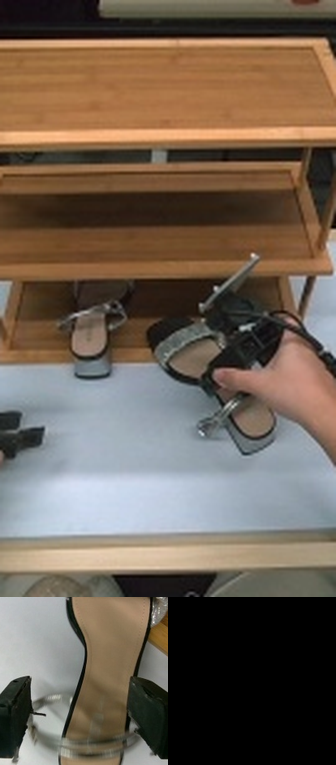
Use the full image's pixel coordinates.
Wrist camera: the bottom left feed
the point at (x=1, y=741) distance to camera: 3 inches.
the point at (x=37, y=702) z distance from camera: 8 inches.
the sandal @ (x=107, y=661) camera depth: 7 inches.
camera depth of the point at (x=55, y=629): 8 inches.
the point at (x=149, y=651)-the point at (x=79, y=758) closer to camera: The point at (x=79, y=758).
